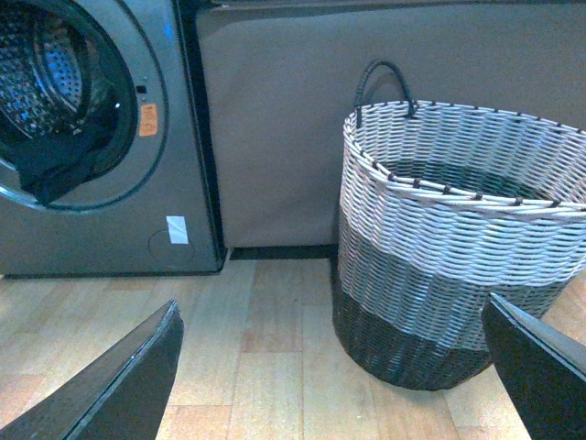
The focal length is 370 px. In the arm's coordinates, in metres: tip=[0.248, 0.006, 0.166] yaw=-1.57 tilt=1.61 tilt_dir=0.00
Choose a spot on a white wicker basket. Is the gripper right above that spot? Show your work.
White wicker basket: pixel (432, 208)
Going straight down, the gripper lands: below the picture
Offset right in the picture ~ 0.161 m
Offset up in the picture ~ 0.331 m
Picture right, in the arm's axes = (cos(yaw), sin(yaw)) = (cos(-1.57), sin(-1.57)) = (0.001, -1.000)
Picture up, in the arm's axes = (-sin(yaw), cos(yaw)) = (1.000, 0.001)
Move = offset right * picture right + offset up * picture up = 0.161 * (0.001, -1.000) + 0.331 * (1.000, 0.001) = (0.331, -0.161) m
Goal = tip + move = (0.248, 0.006) + (0.331, -0.161) = (0.579, -0.155) m
Length of the move = sqrt(0.331**2 + (-0.161)**2) = 0.368 m
Lined up (within 0.02 m)? 0.368 >= 0.02, so no
